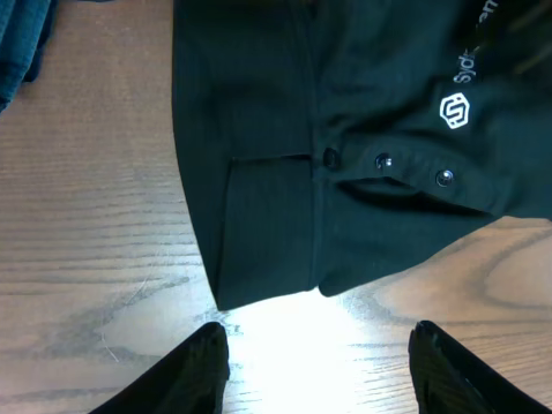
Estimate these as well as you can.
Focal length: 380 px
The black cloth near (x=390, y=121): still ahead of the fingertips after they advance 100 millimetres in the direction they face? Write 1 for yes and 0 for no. 1
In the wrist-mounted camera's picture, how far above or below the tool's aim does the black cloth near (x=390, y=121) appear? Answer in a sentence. Go 14 millimetres up.
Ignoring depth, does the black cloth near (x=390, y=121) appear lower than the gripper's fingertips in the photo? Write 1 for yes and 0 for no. 0.
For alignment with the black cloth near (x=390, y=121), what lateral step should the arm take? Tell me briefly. Maybe 47 millimetres right.
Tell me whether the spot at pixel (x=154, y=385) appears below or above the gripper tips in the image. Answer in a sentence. In the image, the spot at pixel (x=154, y=385) is below the gripper tips.
